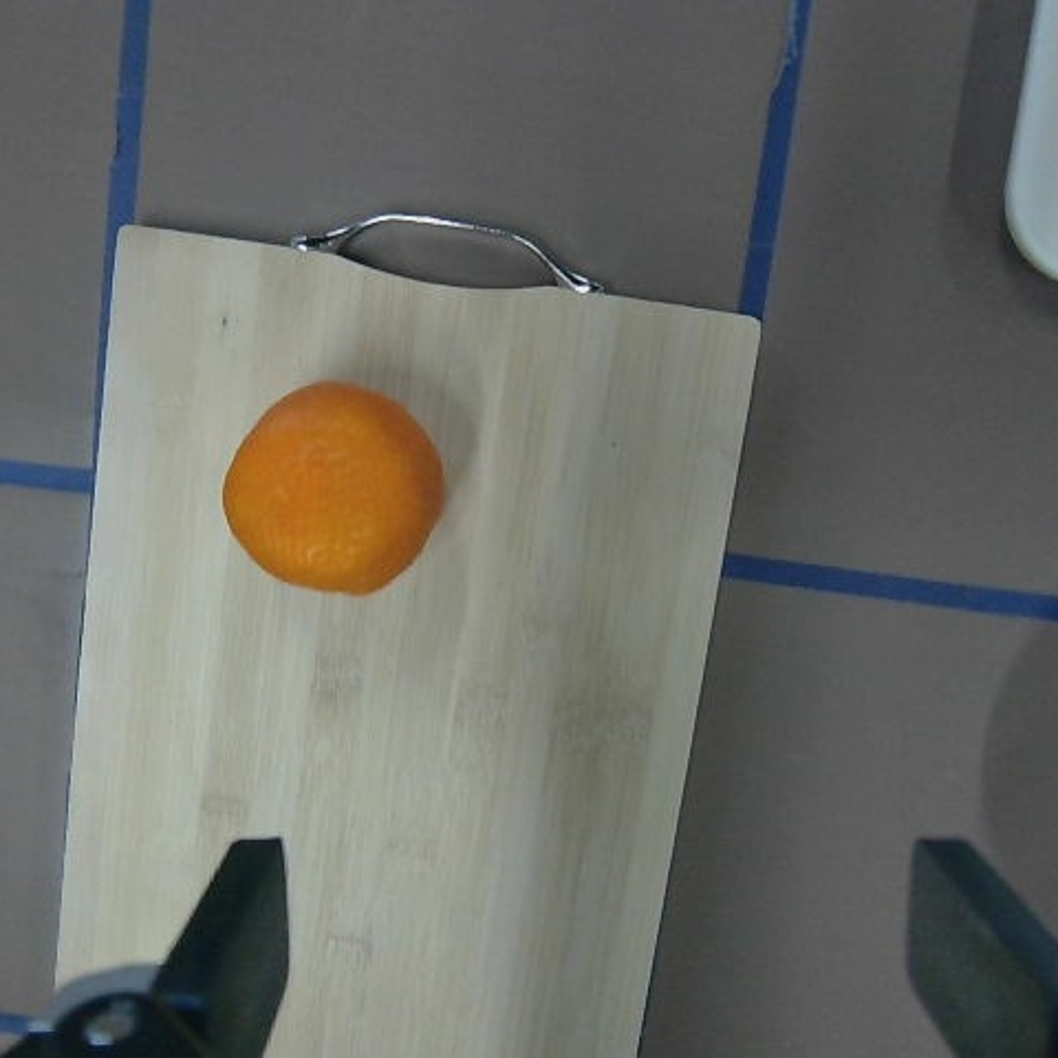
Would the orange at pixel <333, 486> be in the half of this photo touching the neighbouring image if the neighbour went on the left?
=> yes
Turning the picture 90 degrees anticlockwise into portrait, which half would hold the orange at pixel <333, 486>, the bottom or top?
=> bottom
